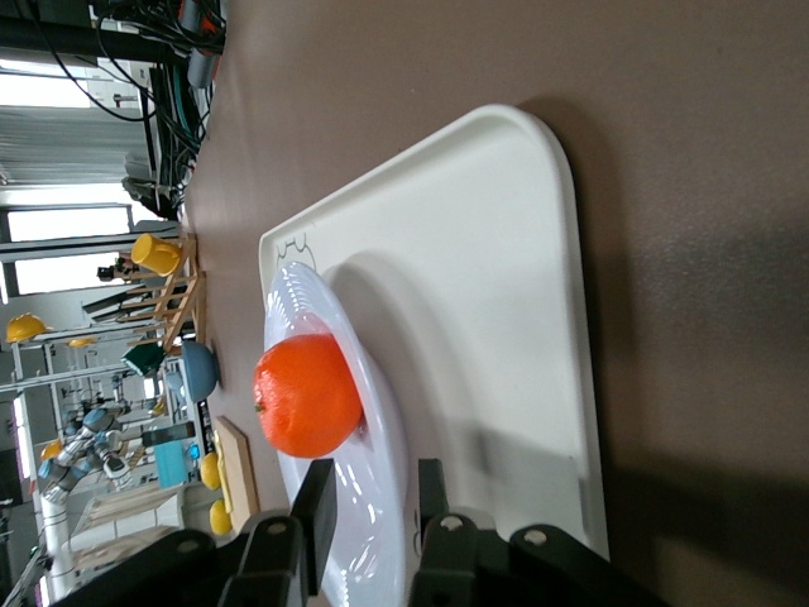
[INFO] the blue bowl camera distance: 999 mm.
